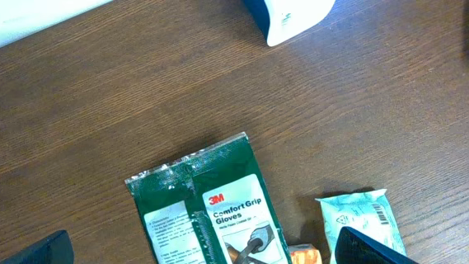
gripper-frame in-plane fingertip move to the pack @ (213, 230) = right 0.3 inches, down 4.8 inches
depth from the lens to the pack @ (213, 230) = 10.7 inches
